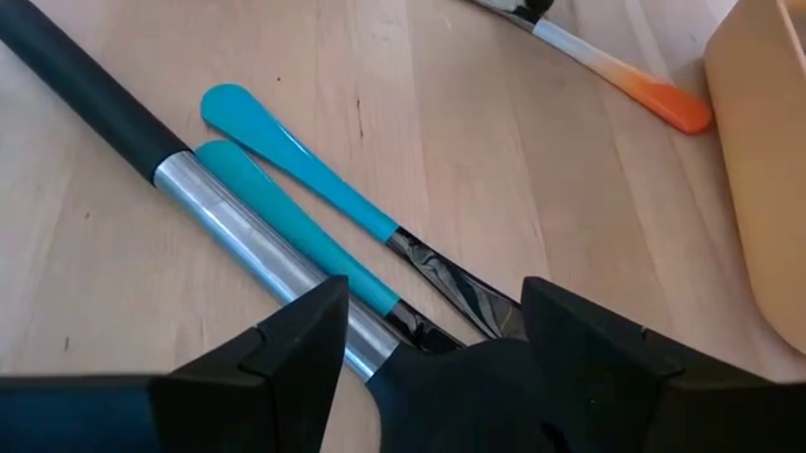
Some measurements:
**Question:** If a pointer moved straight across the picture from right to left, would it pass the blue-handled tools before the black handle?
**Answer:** yes

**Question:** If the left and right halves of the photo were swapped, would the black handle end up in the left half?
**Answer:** no

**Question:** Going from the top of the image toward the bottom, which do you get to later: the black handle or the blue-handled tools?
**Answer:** the blue-handled tools

